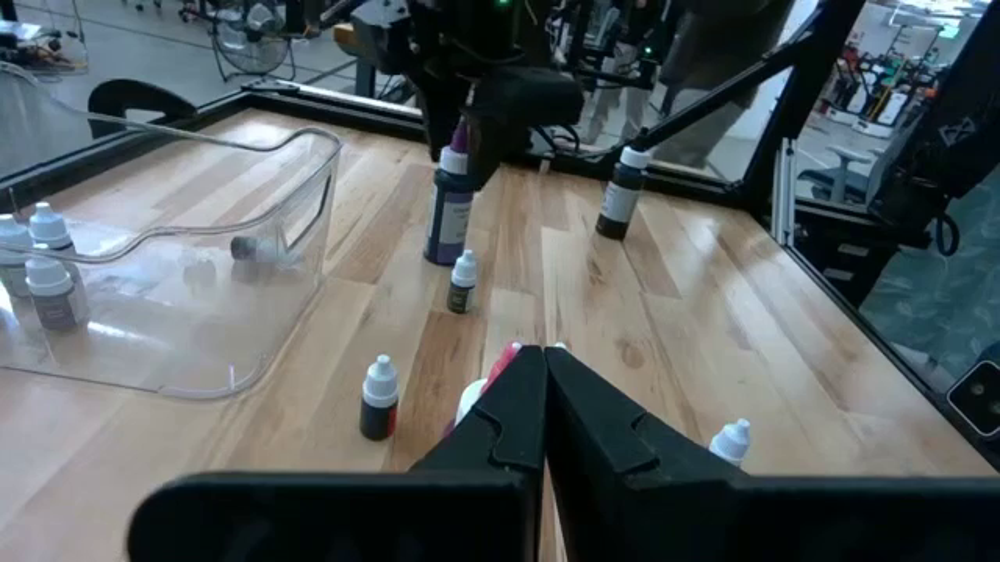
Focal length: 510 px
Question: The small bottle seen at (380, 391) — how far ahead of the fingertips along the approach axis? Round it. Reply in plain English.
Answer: Counting only the direction the gripper points, the small bottle seen at (380, 391) is ahead of the jaw tips by 5 inches.

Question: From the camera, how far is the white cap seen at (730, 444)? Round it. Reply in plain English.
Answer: The white cap seen at (730, 444) sits 10 inches from the camera.

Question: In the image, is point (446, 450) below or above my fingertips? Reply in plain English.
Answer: In the image, point (446, 450) is below the fingertips.

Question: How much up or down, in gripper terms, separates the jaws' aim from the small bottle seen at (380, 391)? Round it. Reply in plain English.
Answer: The TCP, moving up or down in the tool frame to center on the small bottle seen at (380, 391), needs to go 3 inches down.

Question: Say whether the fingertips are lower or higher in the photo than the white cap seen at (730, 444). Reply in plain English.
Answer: The fingertips are higher in the photo.

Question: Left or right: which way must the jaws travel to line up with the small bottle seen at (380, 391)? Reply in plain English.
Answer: Compared with the jaws, the small bottle seen at (380, 391) is off to the left.

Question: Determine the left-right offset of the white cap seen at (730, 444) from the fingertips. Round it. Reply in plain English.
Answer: The lateral move that lines the hand up with the white cap seen at (730, 444) is 4 inches to the right.

